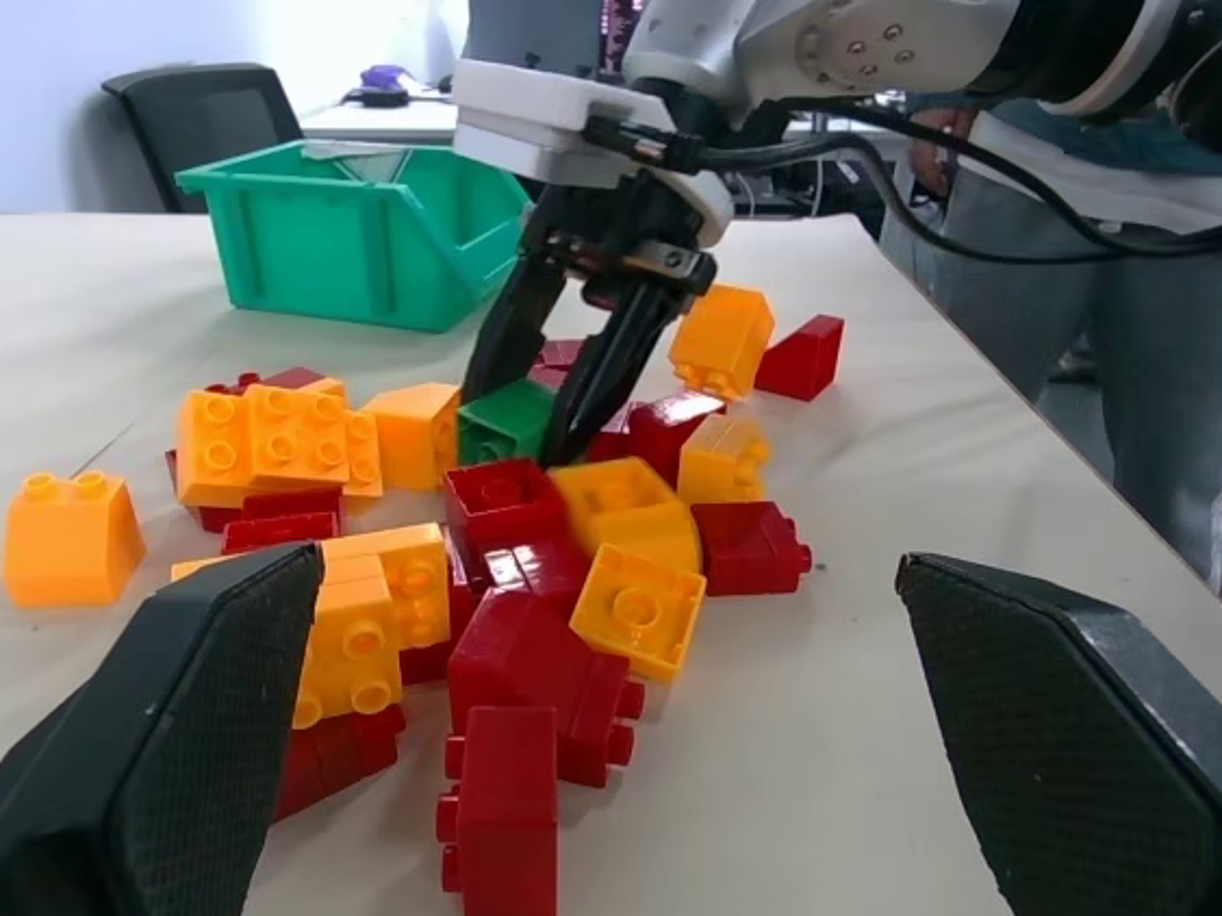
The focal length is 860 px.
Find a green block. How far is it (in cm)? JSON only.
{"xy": [500, 424], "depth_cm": 32.2}
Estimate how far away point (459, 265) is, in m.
0.496
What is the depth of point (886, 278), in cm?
61.3
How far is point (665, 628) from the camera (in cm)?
24.4
